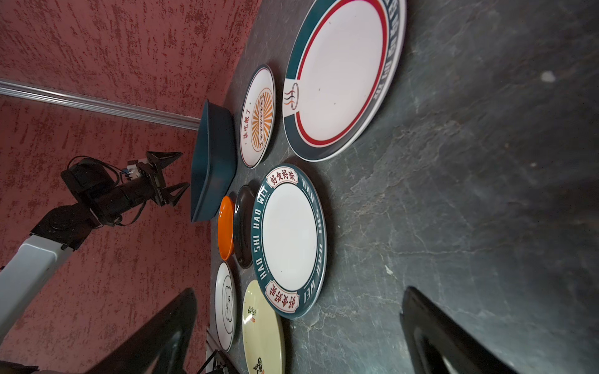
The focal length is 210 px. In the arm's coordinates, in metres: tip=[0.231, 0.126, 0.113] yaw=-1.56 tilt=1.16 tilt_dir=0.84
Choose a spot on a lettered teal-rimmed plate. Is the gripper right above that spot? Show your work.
Lettered teal-rimmed plate: at (288, 220)
Where the gripper would land: (420, 274)
Gap right in the picture: about -0.174 m
Gap up in the picture: about 0.040 m
Picture right, in the arm's axes = (cos(yaw), sin(yaw)) = (cos(-1.56), sin(-1.56)) = (0.011, -1.000)
Picture up, in the arm's axes = (-sin(yaw), cos(yaw)) = (1.000, 0.011)
Move = gap right * picture right + gap up * picture up = -0.174 * (0.011, -1.000) + 0.040 * (1.000, 0.011) = (0.038, 0.174) m
New position = tip + move = (0.231, 0.126) + (0.038, 0.174) = (0.269, 0.300) m
Distance to move = sqrt(0.038^2 + 0.174^2) = 0.178 m
Lined up (within 0.02 m)? 0.178 >= 0.02, so no
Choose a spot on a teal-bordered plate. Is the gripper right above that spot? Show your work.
Teal-bordered plate: at (344, 59)
Where the gripper would land: (420, 274)
Gap right in the picture: about -0.050 m
Gap up in the picture: about 0.194 m
Picture right, in the arm's axes = (cos(yaw), sin(yaw)) = (cos(-1.56), sin(-1.56)) = (0.011, -1.000)
Picture up, in the arm's axes = (-sin(yaw), cos(yaw)) = (1.000, 0.011)
Move = gap right * picture right + gap up * picture up = -0.050 * (0.011, -1.000) + 0.194 * (1.000, 0.011) = (0.193, 0.052) m
New position = tip + move = (0.231, 0.126) + (0.193, 0.052) = (0.424, 0.178) m
Distance to move = sqrt(0.193^2 + 0.052^2) = 0.200 m
Lined up (within 0.02 m)? 0.200 >= 0.02, so no
